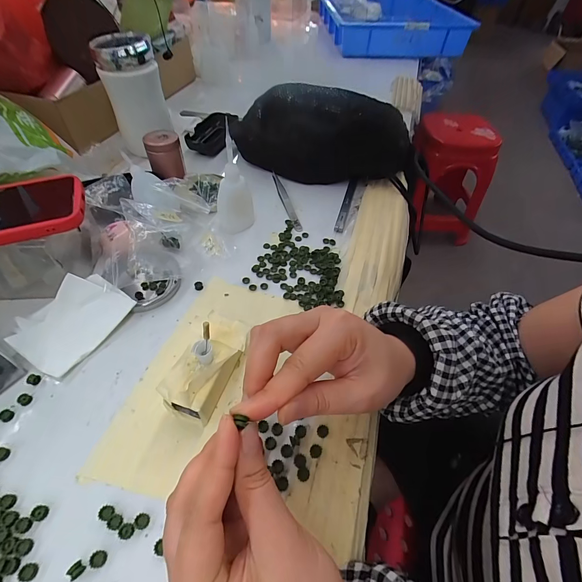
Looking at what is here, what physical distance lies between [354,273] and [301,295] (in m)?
0.066

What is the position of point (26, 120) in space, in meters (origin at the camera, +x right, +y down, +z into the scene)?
(-0.312, -0.201, 0.374)

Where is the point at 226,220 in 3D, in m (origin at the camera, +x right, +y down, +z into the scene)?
(-0.078, -0.085, 0.384)

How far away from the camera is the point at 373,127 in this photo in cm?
41.7

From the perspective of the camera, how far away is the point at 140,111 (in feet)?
1.480

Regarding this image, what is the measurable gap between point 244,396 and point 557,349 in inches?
11.69

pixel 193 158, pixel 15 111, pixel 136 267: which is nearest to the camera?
pixel 136 267

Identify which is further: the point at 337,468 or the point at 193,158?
the point at 193,158

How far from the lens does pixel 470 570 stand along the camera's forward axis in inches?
10.01

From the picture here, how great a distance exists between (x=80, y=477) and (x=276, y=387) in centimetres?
17.0

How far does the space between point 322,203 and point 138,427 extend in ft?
1.105

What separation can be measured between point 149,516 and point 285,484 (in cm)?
9.3

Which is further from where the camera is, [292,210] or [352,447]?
[292,210]

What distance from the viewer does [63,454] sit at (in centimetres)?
23.5

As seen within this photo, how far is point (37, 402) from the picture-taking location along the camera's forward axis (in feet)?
0.841

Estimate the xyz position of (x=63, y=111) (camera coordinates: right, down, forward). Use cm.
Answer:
(-32.1, -25.4, 44.8)

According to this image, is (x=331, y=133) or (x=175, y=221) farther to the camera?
(x=331, y=133)

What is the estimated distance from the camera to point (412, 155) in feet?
1.590

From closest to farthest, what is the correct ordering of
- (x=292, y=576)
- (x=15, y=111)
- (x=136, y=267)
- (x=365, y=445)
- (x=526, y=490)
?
(x=292, y=576) → (x=526, y=490) → (x=365, y=445) → (x=136, y=267) → (x=15, y=111)

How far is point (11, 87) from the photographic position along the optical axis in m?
0.430

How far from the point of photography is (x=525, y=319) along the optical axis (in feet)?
1.059

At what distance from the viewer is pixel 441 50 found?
0.848 m

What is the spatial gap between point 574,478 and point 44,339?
1.303ft
